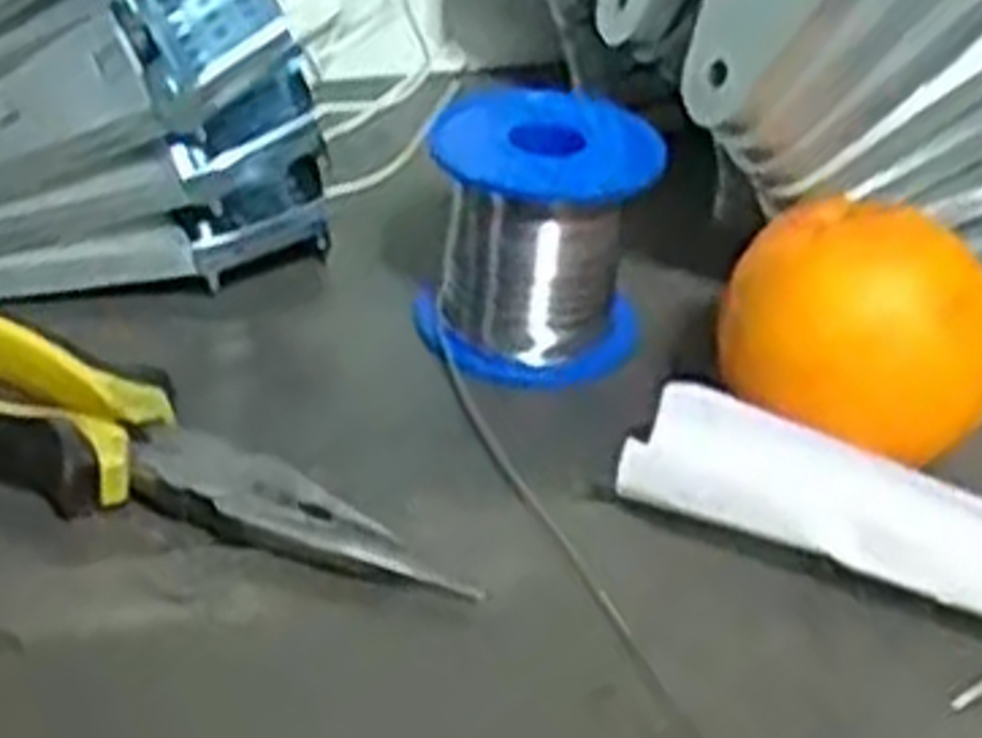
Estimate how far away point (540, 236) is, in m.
0.474
